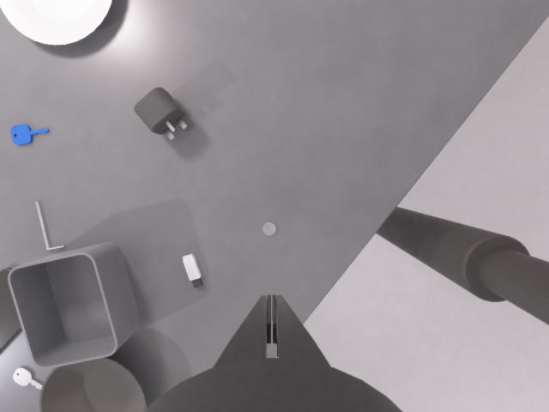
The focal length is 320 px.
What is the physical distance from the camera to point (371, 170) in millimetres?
436

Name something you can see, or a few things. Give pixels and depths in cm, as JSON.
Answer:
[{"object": "coin", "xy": [269, 228], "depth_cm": 44.6}, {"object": "bin", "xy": [75, 305], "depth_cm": 46.5}, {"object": "hex key", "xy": [44, 230], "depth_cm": 45.7}, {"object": "plug", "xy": [192, 269], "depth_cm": 44.9}, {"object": "bowl", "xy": [92, 388], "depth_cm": 47.4}, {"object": "charger", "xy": [160, 112], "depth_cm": 39.5}]

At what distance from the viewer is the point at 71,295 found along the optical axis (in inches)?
18.27

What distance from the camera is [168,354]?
1.541 ft

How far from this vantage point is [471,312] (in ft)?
3.572

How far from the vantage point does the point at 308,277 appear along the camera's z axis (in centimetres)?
45.2

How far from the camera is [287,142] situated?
43.7cm

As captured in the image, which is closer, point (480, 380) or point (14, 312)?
point (14, 312)

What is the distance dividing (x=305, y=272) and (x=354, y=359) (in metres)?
0.830

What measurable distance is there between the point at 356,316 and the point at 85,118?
98.6cm

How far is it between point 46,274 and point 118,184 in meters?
0.167

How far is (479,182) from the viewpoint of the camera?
3.446 ft

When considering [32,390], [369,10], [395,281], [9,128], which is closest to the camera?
[369,10]

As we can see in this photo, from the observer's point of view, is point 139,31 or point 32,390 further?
point 32,390

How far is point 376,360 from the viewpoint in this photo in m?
1.116

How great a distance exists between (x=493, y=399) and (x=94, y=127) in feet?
4.683

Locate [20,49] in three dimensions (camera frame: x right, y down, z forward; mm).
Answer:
(-344, -212, 439)

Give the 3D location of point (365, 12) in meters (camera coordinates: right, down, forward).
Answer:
(0.118, -0.250, 0.418)
